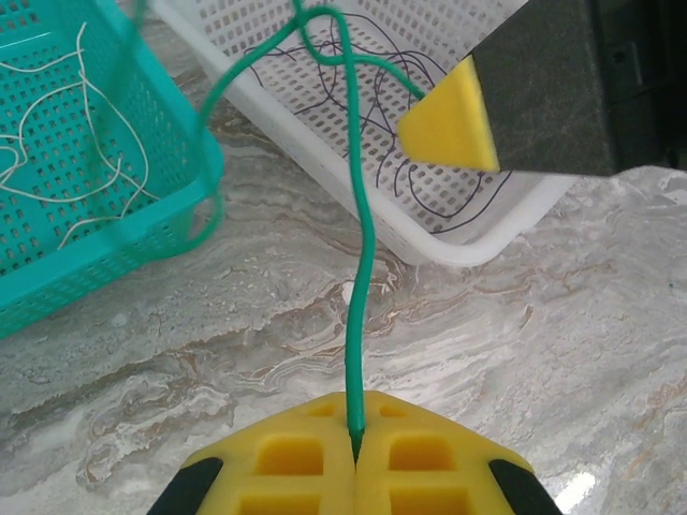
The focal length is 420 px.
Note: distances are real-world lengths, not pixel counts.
> Measure how far the spot at pixel <302, 70> and the spot at pixel <163, 84> are from each other. Reply in plain English.
Approximately 18.8 cm.
> What is the range offset of the spot at pixel <141, 280> behind the teal basket @ <97, 258>? Reply in plain English.
About 10.3 cm further away.
> what depth is the spot at pixel <351, 17> at
Reply in plain English.
It's roughly 47.3 cm from the lens.
> From the camera's point of view, which is nearer: the spot at pixel <644, 427> or the spot at pixel <163, 84>? Reply in plain English.
Should be the spot at pixel <163, 84>.
